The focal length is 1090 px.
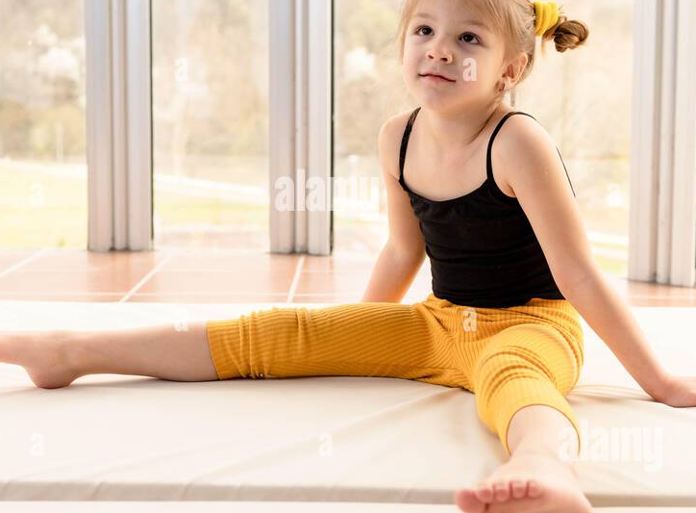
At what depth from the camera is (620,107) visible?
380 centimetres

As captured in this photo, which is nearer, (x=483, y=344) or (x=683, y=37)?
(x=483, y=344)

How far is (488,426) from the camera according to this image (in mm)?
1323

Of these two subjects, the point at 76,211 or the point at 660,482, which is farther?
the point at 76,211

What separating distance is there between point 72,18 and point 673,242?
2.53m

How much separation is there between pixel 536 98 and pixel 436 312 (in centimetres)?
251

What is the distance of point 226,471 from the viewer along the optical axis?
1.14m

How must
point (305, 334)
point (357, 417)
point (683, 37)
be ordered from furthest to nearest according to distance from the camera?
1. point (683, 37)
2. point (305, 334)
3. point (357, 417)

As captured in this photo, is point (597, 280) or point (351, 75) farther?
point (351, 75)

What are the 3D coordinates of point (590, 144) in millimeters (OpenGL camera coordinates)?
(858, 395, -3870)

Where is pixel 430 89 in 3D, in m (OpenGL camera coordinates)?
(0.11, 0.23, -1.53)

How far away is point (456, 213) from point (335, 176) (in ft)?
9.43

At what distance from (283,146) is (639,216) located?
1.49 m

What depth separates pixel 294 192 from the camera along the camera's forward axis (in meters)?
4.47

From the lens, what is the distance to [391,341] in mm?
1610

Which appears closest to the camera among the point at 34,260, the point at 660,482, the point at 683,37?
the point at 660,482

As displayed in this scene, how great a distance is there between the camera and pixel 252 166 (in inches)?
180

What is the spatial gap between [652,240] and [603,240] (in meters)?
0.26

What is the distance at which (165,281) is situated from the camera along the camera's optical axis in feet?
12.1

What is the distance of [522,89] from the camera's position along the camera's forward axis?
4056 mm

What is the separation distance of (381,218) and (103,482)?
11.5ft

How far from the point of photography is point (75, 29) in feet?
14.6

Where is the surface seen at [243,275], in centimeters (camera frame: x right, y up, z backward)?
(-37, -7, -385)
